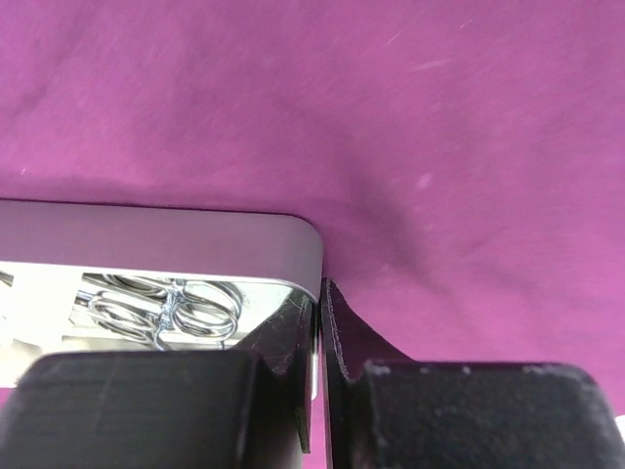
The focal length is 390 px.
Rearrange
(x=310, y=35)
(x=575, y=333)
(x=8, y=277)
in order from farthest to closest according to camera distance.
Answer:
(x=575, y=333), (x=8, y=277), (x=310, y=35)

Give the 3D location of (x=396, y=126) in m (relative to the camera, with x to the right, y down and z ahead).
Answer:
(0.021, -0.032, 0.107)

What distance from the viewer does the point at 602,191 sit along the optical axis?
0.120m

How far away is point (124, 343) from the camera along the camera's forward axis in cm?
17.0

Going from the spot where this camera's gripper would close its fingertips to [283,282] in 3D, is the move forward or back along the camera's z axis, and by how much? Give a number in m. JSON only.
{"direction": "back", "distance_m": 0.036}

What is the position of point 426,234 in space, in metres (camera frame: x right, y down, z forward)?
(0.037, -0.002, 0.134)

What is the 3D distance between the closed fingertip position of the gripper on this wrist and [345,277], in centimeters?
1.2

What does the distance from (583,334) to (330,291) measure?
5.04 inches

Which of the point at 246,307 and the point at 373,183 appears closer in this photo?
the point at 373,183

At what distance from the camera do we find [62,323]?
0.163 meters

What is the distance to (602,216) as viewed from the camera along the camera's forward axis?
0.415ft

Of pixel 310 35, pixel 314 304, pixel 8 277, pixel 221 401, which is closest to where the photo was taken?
pixel 221 401

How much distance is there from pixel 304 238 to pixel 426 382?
0.318 ft

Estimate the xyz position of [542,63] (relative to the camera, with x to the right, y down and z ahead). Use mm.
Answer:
(55, -44, 94)

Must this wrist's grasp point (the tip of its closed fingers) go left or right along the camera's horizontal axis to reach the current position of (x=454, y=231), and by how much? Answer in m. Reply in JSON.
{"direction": "right", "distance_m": 0.048}

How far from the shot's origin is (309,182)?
0.397 feet

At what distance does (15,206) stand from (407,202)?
0.437 ft

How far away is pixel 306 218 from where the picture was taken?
132 mm

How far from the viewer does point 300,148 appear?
11.3 centimetres

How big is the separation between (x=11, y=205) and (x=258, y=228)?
86mm

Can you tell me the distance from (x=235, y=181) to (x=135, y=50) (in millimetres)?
44

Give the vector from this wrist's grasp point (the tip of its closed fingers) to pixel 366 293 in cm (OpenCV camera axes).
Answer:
(2.0, 0.4, 0.9)

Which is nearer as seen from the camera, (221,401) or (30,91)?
(221,401)

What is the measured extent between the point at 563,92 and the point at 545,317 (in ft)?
0.341

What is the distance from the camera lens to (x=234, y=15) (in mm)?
90

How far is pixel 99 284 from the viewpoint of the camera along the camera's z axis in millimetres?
145

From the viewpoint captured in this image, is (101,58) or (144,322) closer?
(101,58)
